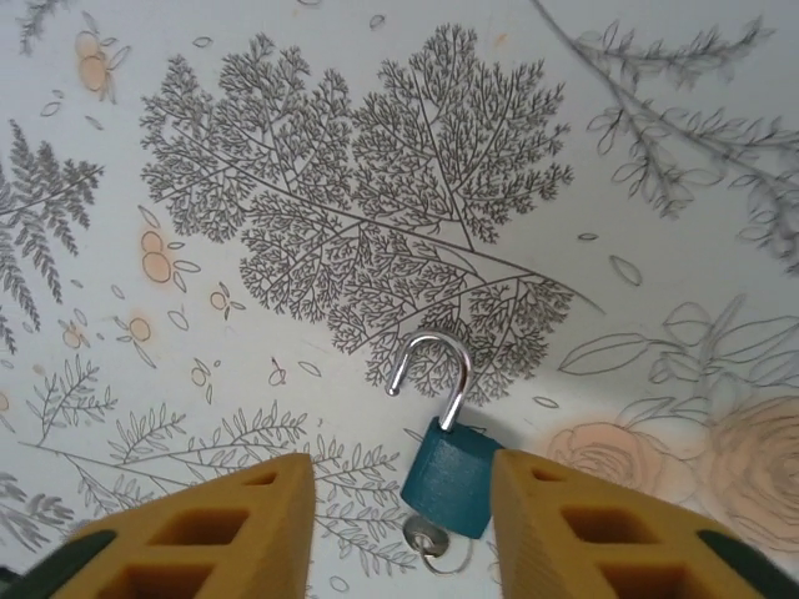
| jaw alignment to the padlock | Right: 1.1 centimetres, down: 2.6 centimetres |
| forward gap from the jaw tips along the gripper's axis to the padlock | 2.3 centimetres |
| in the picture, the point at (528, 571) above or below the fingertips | Below |
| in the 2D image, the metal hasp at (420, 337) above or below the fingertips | Above |
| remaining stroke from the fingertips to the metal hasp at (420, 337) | 4.3 centimetres |
